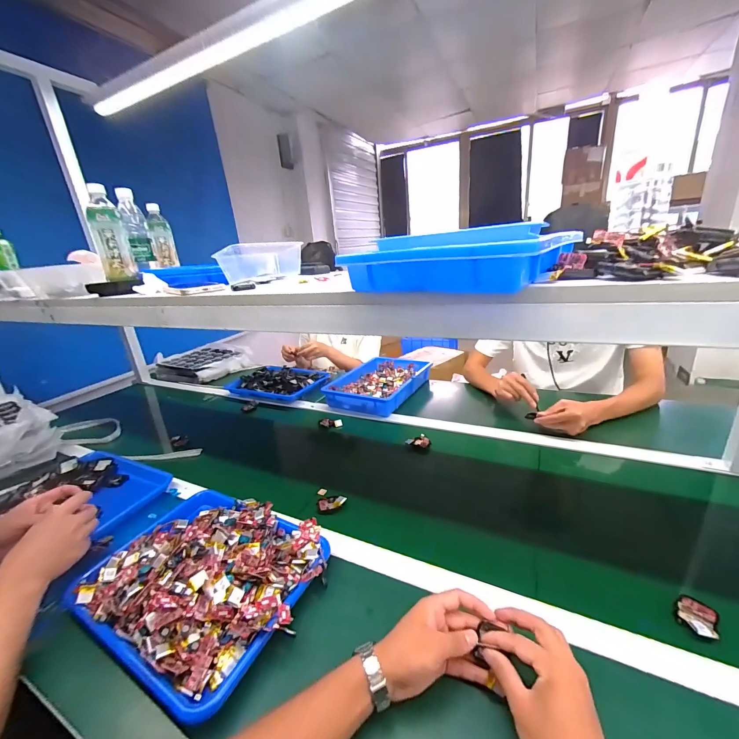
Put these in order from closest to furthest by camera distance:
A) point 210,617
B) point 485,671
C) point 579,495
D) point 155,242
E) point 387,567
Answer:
point 485,671 → point 210,617 → point 387,567 → point 155,242 → point 579,495

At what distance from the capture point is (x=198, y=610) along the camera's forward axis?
419mm

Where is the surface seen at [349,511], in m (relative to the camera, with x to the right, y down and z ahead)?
(-0.037, 0.265, 0.624)

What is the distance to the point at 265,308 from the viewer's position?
555mm

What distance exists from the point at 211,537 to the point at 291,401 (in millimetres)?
599

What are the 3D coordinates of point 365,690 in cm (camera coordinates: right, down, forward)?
(-0.4, 32.0, 33.4)

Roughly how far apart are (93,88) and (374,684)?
5.591ft

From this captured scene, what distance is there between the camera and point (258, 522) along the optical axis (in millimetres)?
536

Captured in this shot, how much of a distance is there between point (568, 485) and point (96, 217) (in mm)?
1447

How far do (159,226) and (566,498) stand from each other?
1.477 meters

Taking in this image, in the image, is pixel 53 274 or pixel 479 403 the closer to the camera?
pixel 53 274

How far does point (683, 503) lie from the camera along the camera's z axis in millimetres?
918

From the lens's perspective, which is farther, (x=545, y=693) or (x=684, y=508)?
(x=684, y=508)

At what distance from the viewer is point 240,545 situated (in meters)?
0.492

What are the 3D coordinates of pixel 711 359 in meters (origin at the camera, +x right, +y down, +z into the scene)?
(2.087, -0.060, 2.043)

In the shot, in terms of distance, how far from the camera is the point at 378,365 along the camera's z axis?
48.81 inches

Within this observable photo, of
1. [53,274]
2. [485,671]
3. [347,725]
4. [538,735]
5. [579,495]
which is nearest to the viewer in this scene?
[538,735]

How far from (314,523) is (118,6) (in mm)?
2433

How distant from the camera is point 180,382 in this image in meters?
1.377

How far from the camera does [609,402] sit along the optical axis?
2.637ft

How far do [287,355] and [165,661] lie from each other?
101.5 cm

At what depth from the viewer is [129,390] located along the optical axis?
136.4 centimetres

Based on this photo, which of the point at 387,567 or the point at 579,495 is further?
the point at 579,495
